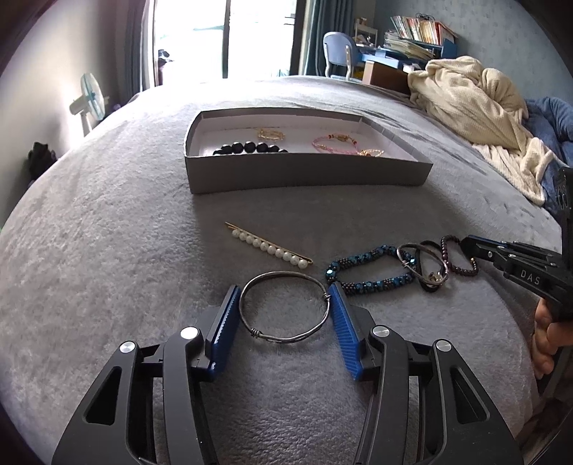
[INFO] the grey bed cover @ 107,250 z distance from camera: 12.3cm
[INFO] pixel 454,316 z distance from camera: 10.9cm
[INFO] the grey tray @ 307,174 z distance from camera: 19.7cm
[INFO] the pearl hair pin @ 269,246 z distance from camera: 14.3cm
